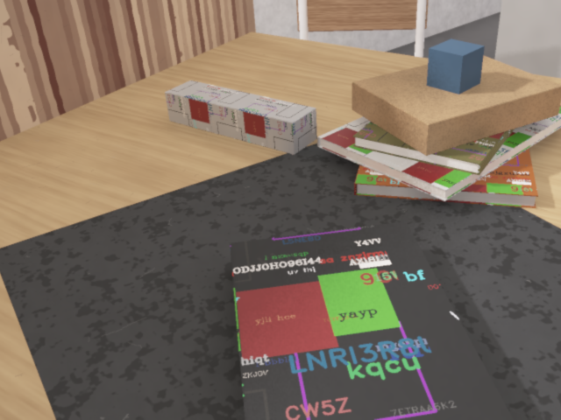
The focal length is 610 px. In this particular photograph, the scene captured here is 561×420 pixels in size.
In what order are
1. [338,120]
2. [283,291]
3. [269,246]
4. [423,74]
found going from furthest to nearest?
[338,120], [423,74], [269,246], [283,291]

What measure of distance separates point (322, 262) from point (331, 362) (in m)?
0.100

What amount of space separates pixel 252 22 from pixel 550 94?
0.605 meters

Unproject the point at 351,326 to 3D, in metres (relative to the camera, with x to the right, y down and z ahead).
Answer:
(0.046, 0.076, 0.396)

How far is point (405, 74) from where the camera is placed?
659 millimetres

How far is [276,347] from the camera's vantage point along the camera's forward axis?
1.263 feet

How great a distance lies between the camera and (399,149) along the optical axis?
1.940ft

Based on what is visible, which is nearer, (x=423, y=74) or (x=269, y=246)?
(x=269, y=246)

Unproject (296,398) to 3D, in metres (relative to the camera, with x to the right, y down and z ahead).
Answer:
(0.009, 0.108, 0.350)

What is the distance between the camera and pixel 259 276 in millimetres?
448

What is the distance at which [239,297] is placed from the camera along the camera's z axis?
42.9 centimetres

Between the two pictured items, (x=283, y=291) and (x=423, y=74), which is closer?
(x=283, y=291)

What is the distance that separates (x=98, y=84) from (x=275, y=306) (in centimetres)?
54.0

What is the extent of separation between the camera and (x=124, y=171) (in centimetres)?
65.8

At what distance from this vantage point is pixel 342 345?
38.3 centimetres

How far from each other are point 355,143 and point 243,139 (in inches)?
5.72

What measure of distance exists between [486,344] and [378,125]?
284mm

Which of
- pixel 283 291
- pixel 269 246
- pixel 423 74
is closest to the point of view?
pixel 283 291

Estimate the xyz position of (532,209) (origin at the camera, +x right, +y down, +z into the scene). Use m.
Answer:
(0.228, 0.000, 0.545)

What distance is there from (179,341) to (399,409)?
0.552 ft

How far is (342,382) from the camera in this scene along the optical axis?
35.7 cm

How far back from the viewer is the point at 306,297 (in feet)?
1.389
